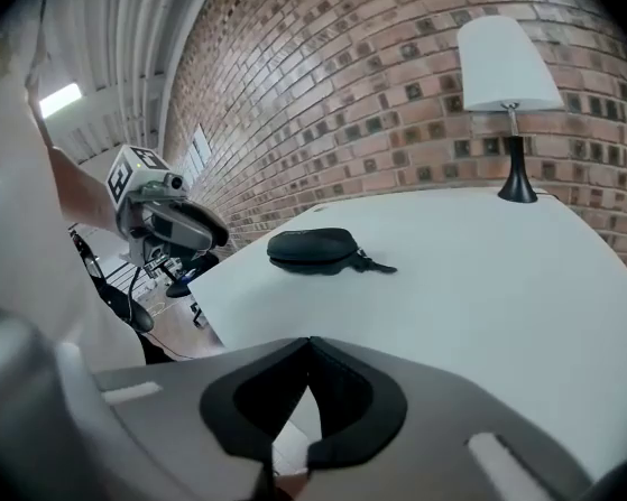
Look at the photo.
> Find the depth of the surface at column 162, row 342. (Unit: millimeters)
1404 mm.
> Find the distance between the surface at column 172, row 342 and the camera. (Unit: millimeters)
1365 mm.
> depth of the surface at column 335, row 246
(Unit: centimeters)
21.1 cm.
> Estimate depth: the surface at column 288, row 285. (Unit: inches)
9.8 in.
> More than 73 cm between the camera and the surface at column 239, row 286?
Nope.
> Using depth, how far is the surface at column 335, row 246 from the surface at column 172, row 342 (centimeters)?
217.9 cm.
